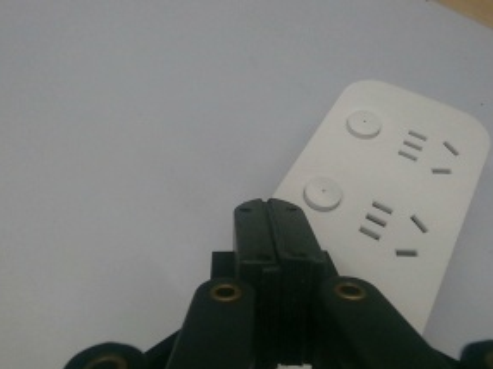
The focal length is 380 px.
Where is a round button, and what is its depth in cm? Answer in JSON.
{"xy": [323, 192], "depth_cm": 14.5}
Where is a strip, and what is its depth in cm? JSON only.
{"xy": [412, 173], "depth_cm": 15.0}
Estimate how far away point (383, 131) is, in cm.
16.2
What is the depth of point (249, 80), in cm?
22.5
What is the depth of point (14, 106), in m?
0.218
